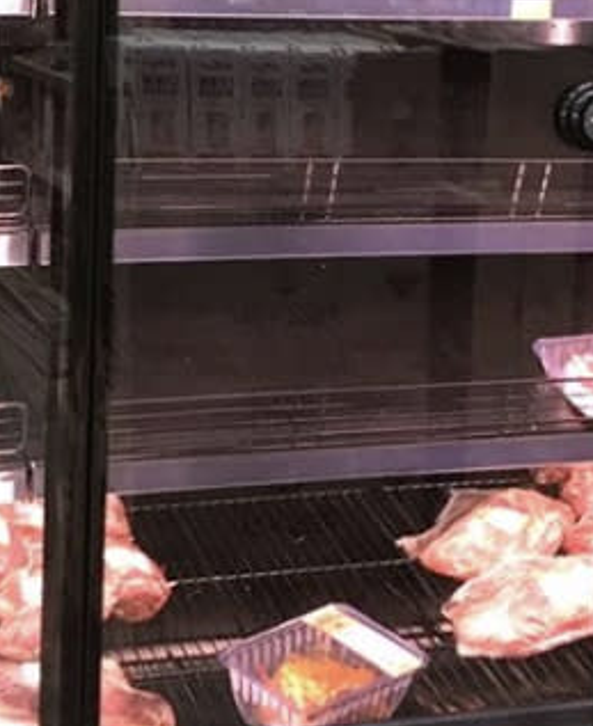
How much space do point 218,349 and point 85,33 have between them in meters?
0.64

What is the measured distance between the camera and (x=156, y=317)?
2900mm

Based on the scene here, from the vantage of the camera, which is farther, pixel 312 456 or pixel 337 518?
pixel 337 518

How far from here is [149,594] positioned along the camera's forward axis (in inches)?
112

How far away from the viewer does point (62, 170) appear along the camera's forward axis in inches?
95.7

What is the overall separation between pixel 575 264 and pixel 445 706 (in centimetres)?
67

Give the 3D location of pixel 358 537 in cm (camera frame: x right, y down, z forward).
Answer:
(9, 26, 310)

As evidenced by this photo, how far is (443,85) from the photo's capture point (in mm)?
2866

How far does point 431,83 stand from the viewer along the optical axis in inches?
113

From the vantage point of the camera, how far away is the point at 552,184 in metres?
2.79

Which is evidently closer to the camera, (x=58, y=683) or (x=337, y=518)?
(x=58, y=683)

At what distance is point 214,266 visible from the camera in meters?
2.92

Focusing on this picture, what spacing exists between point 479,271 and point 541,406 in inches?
9.8

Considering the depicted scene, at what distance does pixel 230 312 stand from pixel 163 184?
32cm

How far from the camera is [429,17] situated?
256 cm

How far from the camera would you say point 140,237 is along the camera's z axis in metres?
2.50

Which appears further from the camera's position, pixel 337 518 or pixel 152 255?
pixel 337 518

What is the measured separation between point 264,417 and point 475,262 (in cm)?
45

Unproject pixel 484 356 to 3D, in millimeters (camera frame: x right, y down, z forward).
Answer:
(272, -10, 2994)

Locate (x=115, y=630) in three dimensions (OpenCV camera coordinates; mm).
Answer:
(-251, 372, 2851)

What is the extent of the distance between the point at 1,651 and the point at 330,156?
80cm
